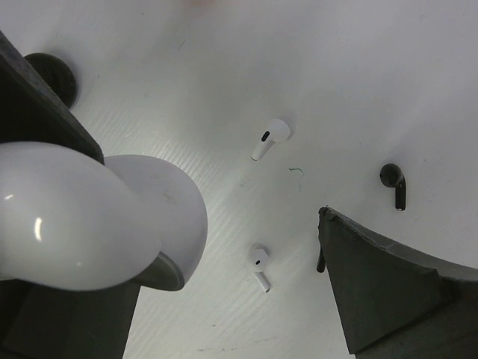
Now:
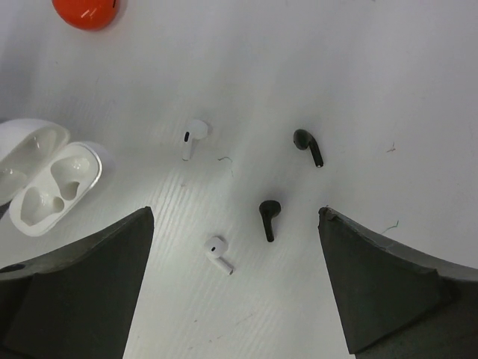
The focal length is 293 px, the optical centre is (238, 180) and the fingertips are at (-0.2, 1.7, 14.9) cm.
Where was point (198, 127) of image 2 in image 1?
[280, 129]
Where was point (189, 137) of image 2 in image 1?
[268, 137]
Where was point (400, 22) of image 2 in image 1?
out of view
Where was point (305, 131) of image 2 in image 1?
[398, 168]
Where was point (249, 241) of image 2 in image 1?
[296, 264]
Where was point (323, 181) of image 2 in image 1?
[397, 224]
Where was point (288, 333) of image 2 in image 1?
out of view
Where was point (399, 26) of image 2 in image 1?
out of view
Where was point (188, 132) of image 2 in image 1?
[269, 131]
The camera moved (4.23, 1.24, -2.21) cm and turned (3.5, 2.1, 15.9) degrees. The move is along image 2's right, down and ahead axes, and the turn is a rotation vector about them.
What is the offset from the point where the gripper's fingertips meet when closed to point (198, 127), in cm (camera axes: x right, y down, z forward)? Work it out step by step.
Match in image 1: (280, 129)
Lens distortion: small
Without the rotation = (280, 129) rotated by (-3.5, -2.1, -15.9) degrees = (256, 139)
Parallax in x = 256 - 198 = 58 px
Pixels from centre = 256 - 238 = 18 px
Depth = (focal length * move right - pixels from centre * move ahead) / parallax = (293 * 4.23 - 18 * (-2.21)) / 58 = (1239.39 - (-39.78)) / 58 = 1279.17 / 58 = 22.1 cm
Right of the camera = (x - centre x) * depth / focal length = (198 - 238) * 22.1 / 293 = -3.0 cm
Down from the camera = (y - centre y) * depth / focal length = (127 - 180) * 22.1 / 293 = -4.0 cm
From the fingertips = (right, down, depth) - fingertips = (-3.0, -4.0, 22.1) - (-0.2, 1.7, 14.9) = (-2.8, -5.7, 7.2) cm
Is that point where the fingertips would close? no
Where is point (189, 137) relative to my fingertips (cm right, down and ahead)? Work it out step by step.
Match in image 1: (268, 137)
Lens distortion: small
Without the rotation = (268, 137) rotated by (-3.5, -2.1, -15.9) degrees = (247, 150)
Parallax in x = 247 - 189 = 58 px
Pixels from centre = 247 - 238 = 9 px
Depth = (focal length * move right - pixels from centre * move ahead) / parallax = (293 * 4.23 - 9 * (-2.21)) / 58 = (1239.39 - (-19.89)) / 58 = 1259.28 / 58 = 21.7 cm
Right of the camera = (x - centre x) * depth / focal length = (189 - 238) * 21.7 / 293 = -3.6 cm
Down from the camera = (y - centre y) * depth / focal length = (137 - 180) * 21.7 / 293 = -3.2 cm
From the fingertips = (right, down, depth) - fingertips = (-3.6, -3.2, 21.7) - (-0.2, 1.7, 14.9) = (-3.4, -4.9, 6.8) cm
Is that point where the fingertips would close? no
